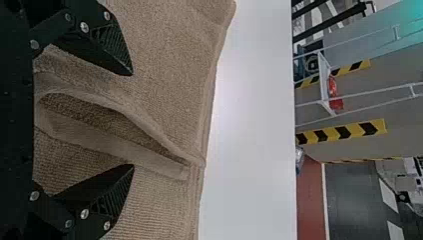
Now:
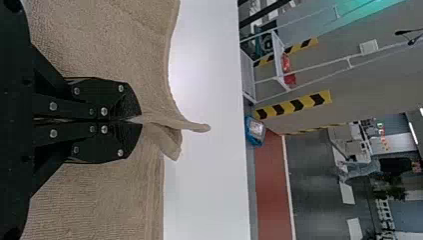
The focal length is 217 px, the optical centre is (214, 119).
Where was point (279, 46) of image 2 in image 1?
[326, 67]
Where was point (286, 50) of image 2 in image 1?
[333, 72]
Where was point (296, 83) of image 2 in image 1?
[344, 108]
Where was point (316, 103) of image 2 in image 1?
[367, 133]
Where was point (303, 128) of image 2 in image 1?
[348, 158]
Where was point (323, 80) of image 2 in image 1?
[377, 108]
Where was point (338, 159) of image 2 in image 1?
[386, 194]
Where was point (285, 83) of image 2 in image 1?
[331, 108]
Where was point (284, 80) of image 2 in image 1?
[330, 104]
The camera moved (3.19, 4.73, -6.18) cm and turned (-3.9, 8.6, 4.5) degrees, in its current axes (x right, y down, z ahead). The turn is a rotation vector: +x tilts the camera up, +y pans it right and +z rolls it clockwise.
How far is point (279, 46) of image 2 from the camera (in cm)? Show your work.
Match in image 1: (326, 67)
Lens distortion: small
Corrected for the turn = (326, 67) rotated by (3.9, -8.6, -4.5) degrees = (284, 48)
Parallax in x = 284 − 279 = 5 px, too small to triangulate
Estimated depth ≈ 214.8 cm
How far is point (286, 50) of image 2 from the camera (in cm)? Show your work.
Match in image 1: (333, 72)
Lens distortion: small
Corrected for the turn = (333, 72) rotated by (3.9, -8.6, -4.5) degrees = (291, 52)
Parallax in x = 291 − 286 = 5 px, too small to triangulate
Estimated depth ≈ 235.8 cm
